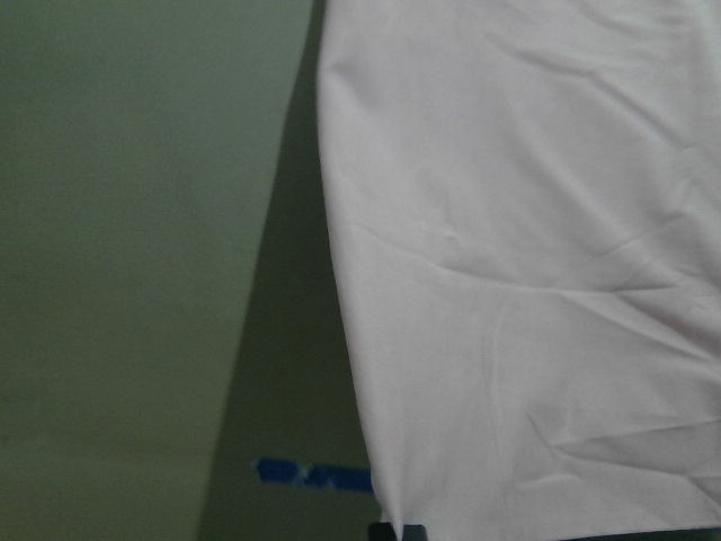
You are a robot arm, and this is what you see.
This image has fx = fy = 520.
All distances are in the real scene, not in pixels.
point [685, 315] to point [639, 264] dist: 40 mm
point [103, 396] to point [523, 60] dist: 265 mm
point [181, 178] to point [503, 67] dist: 175 mm
